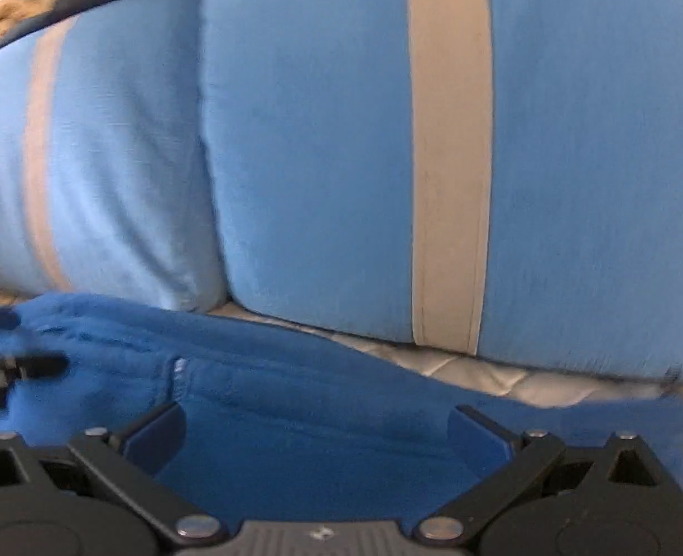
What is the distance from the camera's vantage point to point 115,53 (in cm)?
26.1

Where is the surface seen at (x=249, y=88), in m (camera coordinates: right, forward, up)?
(-0.052, 0.221, 0.111)

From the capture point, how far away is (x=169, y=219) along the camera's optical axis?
0.953ft

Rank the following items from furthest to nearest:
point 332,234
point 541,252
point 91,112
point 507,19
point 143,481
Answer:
1. point 91,112
2. point 332,234
3. point 541,252
4. point 507,19
5. point 143,481

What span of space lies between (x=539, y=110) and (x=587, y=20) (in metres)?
0.058

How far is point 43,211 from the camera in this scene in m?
0.311

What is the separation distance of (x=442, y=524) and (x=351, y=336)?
21.7cm

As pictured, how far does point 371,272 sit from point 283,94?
0.371 feet

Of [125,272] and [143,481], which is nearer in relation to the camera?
[143,481]

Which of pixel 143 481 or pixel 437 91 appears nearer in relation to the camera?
pixel 143 481

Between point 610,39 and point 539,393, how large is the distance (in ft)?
0.632

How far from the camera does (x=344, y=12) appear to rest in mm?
188

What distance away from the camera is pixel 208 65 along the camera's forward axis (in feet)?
0.742

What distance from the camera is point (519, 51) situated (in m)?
0.165

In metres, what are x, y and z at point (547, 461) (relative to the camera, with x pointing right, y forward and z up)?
(0.043, 0.073, -0.037)

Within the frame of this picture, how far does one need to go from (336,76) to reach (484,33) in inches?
3.15

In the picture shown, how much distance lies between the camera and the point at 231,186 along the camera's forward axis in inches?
9.82

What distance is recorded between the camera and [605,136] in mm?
162

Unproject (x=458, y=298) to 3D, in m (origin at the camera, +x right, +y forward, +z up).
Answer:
(0.065, 0.225, -0.011)

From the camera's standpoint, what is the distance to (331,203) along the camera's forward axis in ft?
0.748

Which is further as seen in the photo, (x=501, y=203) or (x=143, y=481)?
(x=501, y=203)

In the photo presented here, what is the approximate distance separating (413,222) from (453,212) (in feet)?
0.073

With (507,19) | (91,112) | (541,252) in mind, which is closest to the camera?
(507,19)
